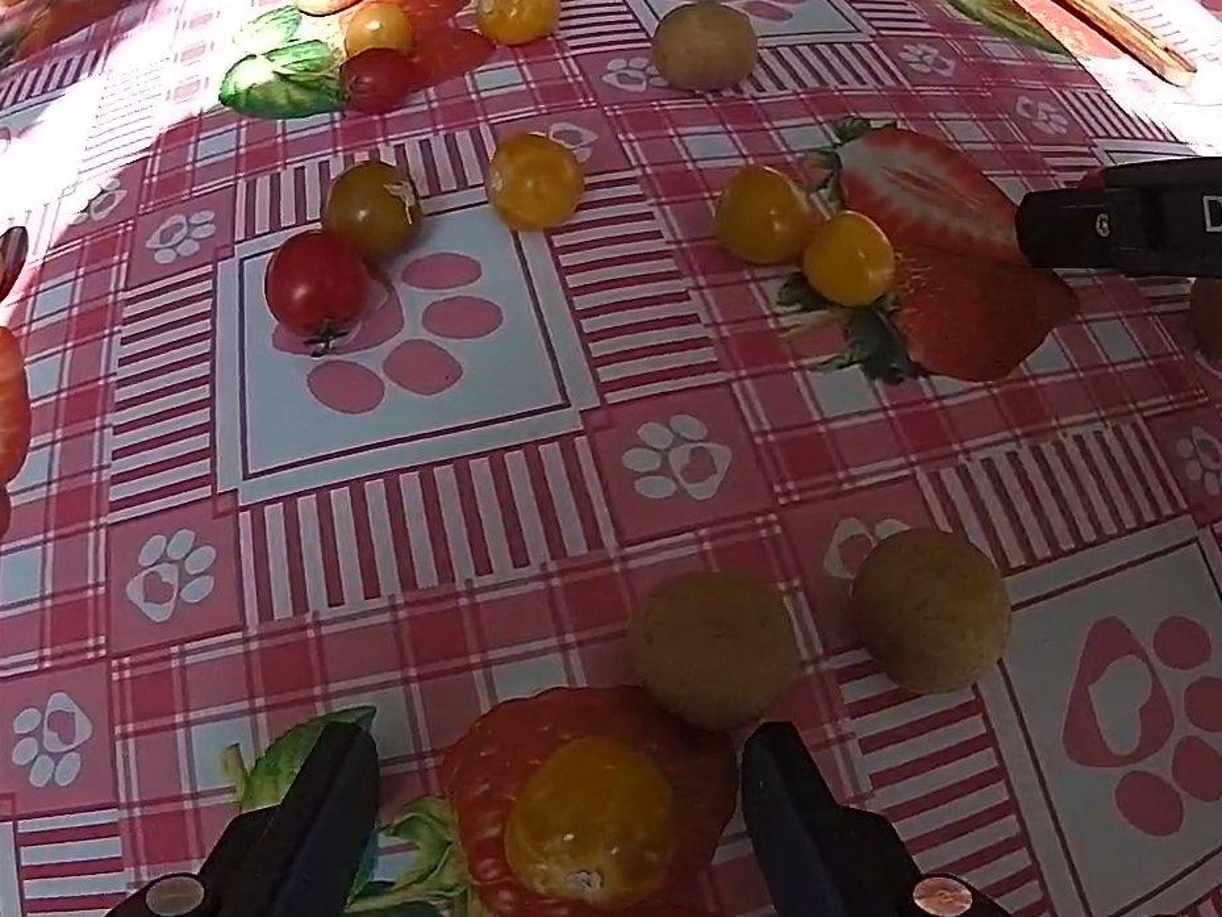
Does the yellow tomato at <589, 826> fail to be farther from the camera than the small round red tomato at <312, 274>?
Yes

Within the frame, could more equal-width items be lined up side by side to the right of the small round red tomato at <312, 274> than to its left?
Yes

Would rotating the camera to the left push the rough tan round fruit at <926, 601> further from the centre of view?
Yes

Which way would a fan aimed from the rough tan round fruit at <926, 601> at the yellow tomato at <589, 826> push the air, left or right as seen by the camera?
Left

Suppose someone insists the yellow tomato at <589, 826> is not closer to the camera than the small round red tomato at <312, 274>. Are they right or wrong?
Wrong

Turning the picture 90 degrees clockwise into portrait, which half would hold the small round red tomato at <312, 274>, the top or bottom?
Top

